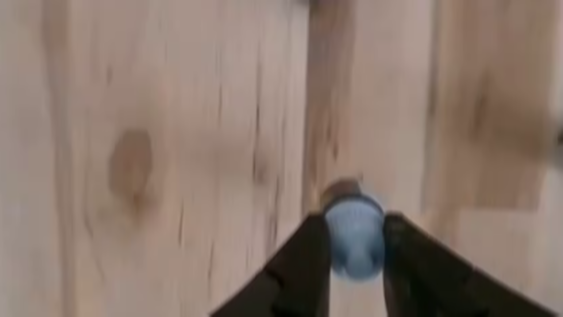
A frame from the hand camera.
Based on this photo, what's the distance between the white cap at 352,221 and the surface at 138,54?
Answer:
~106 mm
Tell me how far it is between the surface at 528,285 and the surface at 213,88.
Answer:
~140 mm
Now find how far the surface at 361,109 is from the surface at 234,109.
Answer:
~47 mm
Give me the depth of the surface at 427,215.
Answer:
~162 mm
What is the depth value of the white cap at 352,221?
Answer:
~109 mm
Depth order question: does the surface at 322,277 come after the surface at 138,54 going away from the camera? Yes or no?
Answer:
No
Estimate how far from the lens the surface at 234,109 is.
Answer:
~165 mm
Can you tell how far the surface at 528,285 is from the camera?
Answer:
~160 mm
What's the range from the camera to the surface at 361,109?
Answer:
~160 mm
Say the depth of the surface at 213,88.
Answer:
~165 mm
